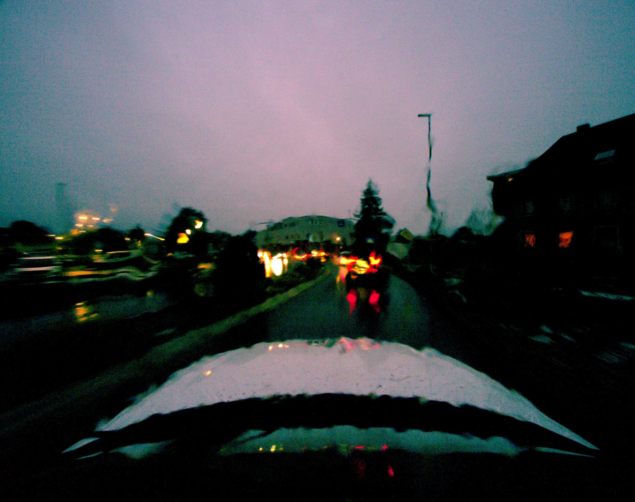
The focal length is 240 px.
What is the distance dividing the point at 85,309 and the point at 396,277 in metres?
15.7

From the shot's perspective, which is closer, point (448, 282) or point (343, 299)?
point (343, 299)

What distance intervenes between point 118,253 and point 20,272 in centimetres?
3767

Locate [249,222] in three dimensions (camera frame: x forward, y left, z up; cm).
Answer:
(3450, 1052, 385)

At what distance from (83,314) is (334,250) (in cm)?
6333

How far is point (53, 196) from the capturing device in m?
2.54

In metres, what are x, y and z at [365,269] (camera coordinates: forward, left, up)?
(12.40, -2.30, -1.02)

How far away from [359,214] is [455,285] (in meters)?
35.5

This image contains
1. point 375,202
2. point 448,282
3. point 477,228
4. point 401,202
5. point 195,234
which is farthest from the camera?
point 195,234

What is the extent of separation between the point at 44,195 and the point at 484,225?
15015 millimetres

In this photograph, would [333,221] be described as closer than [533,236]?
No

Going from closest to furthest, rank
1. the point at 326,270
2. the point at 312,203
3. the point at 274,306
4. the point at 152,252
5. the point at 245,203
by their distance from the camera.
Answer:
the point at 274,306 < the point at 326,270 < the point at 152,252 < the point at 312,203 < the point at 245,203

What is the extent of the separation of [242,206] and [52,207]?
1294 inches

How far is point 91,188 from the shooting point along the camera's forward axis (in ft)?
9.07

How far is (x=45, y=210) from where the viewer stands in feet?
8.25

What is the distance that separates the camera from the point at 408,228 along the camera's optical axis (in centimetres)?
1633

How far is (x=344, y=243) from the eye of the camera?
206 feet

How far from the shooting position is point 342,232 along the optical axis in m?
69.9

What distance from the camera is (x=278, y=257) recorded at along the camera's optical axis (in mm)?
48505

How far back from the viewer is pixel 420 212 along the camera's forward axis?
16.1 metres

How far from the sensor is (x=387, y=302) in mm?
6983

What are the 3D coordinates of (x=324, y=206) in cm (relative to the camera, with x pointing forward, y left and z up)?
(2958, -31, 535)

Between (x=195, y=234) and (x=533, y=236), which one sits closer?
(x=533, y=236)
